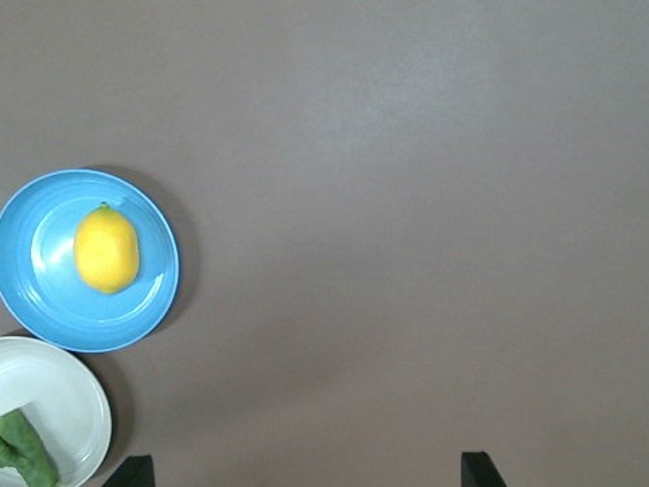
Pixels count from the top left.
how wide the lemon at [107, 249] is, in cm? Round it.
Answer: Around 7 cm.
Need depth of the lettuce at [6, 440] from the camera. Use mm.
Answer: Around 579 mm.
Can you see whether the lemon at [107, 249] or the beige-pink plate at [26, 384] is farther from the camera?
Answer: The beige-pink plate.
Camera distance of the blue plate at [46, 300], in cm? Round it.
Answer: Around 57 cm.
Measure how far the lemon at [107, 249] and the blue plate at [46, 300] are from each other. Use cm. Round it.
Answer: Around 12 cm.
